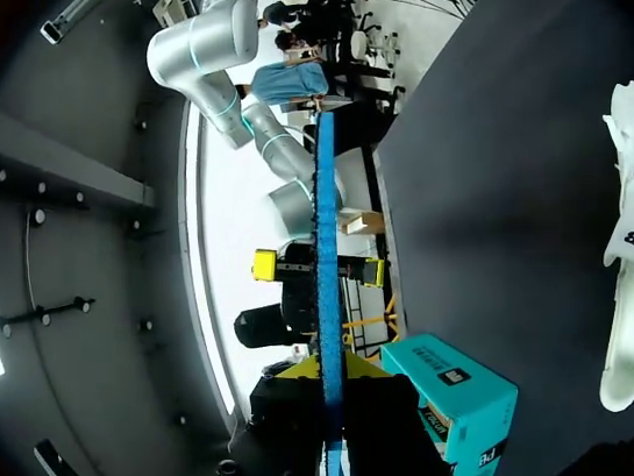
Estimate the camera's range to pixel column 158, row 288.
270 cm
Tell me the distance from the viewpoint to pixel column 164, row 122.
291 cm
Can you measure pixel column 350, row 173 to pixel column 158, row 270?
291 cm
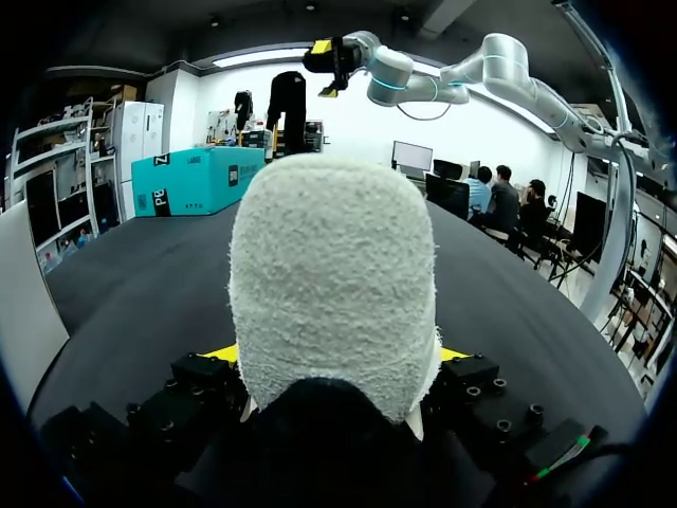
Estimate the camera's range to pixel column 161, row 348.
12 cm
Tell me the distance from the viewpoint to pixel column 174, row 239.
31 cm
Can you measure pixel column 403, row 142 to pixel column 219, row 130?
285 cm
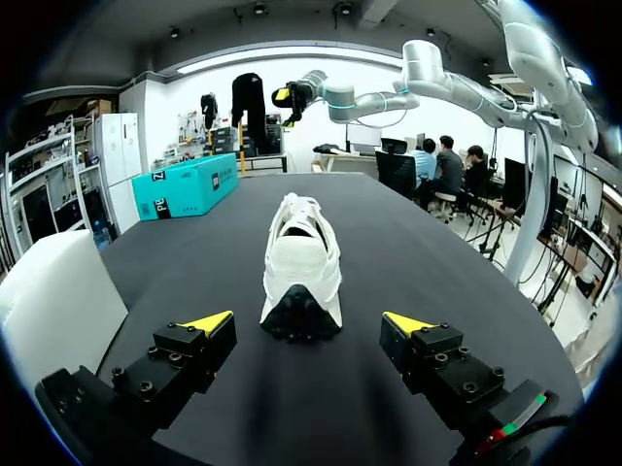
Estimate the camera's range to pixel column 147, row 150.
237 cm
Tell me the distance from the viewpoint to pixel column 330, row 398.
14 cm
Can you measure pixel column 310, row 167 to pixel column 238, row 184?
254 cm
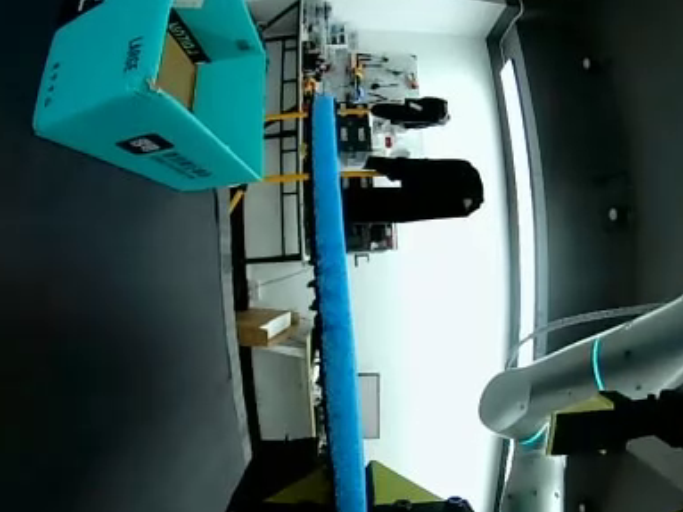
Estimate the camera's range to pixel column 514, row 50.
295 cm
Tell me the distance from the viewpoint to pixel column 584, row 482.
261 cm
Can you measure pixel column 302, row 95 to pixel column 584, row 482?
431 cm
